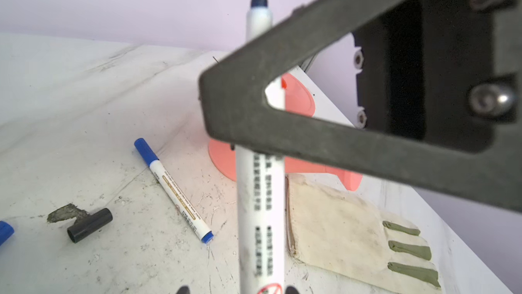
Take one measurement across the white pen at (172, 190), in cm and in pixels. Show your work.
True size: about 13.8 cm
Edge pixels: (136, 140), (209, 241)
Apparent size = sqrt((209 - 136)^2 + (241 - 140)^2) = 125 px
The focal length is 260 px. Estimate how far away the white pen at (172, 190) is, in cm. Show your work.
Depth = focal length * true size / apparent size = 260 * 13.8 / 125 = 28.7 cm
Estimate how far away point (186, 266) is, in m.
0.250
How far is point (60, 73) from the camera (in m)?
0.333
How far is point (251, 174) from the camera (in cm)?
6.9
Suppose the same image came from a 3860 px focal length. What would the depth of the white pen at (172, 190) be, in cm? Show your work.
Depth = focal length * true size / apparent size = 3860 * 13.8 / 125 = 426.1 cm
